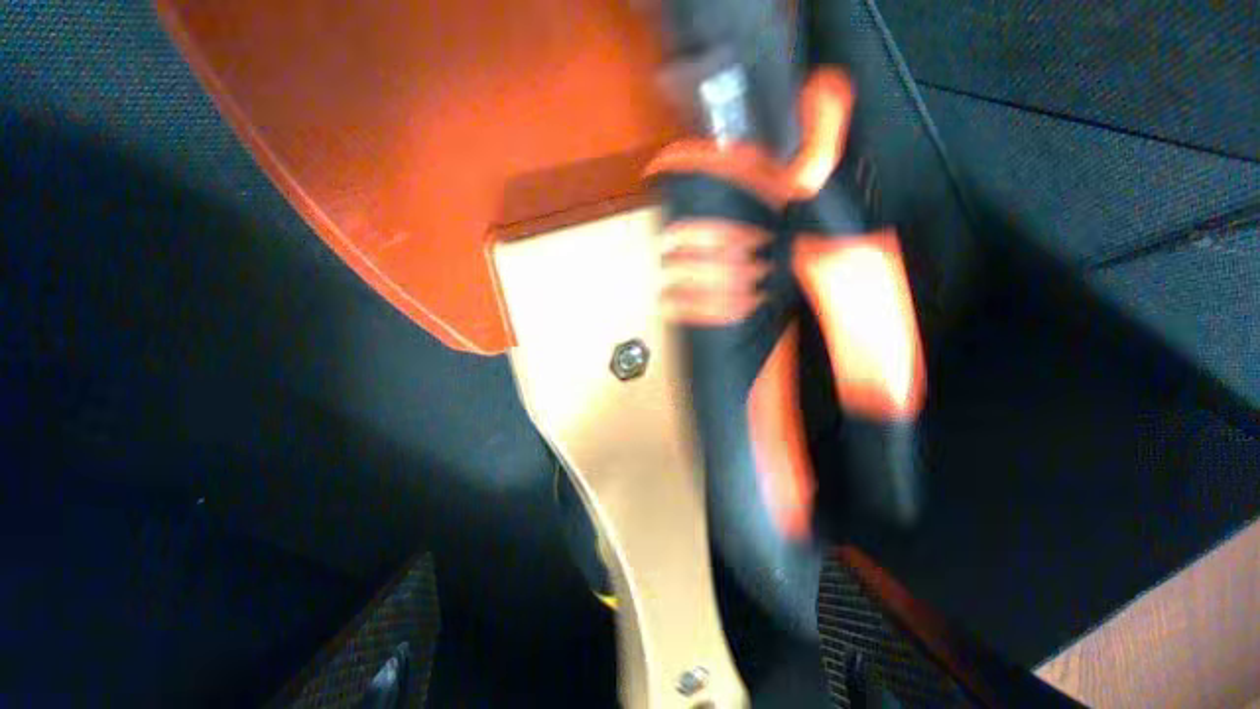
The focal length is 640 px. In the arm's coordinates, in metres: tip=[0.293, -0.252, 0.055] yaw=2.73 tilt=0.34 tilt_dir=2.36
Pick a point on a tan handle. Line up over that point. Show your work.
Tan handle: pixel (640, 453)
Spot straight below the gripper: (584, 475)
Gap right in the picture ≈ 0.010 m
Gap up in the picture ≈ 0.002 m
Picture right, in the arm's axes = (cos(yaw), sin(yaw)) = (cos(2.73), sin(2.73)) = (-0.916, 0.400)
Picture up, in the arm's axes = (-sin(yaw), cos(yaw)) = (-0.400, -0.916)
Move = gap right × picture right + gap up × picture up = 0.010 × (-0.916, 0.400) + 0.002 × (-0.400, -0.916) = (-0.010, 0.002) m
New position = tip + move = (0.293, -0.252) + (-0.010, 0.002) = (0.283, -0.250) m
Length of the move = √((-0.010)² + 0.002²) = 0.010 m
Already lined up (within 0.02 m)? 0.010 < 0.02, so yes
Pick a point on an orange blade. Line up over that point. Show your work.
Orange blade: pixel (455, 138)
Spot straight below the gripper: (584, 475)
Gap right in the picture ≈ -0.013 m
Gap up in the picture ≈ 0.055 m
Picture right, in the arm's axes = (cos(yaw), sin(yaw)) = (cos(2.73), sin(2.73)) = (-0.916, 0.400)
Picture up, in the arm's axes = (-sin(yaw), cos(yaw)) = (-0.400, -0.916)
Move = gap right × picture right + gap up × picture up = -0.013 × (-0.916, 0.400) + 0.055 × (-0.400, -0.916) = (-0.010, -0.056) m
New position = tip + move = (0.293, -0.252) + (-0.010, -0.056) = (0.283, -0.308) m
Length of the move = √((-0.010)² + (-0.056)²) = 0.057 m
Already lined up (within 0.02 m)? 0.057 ≥ 0.02, so no
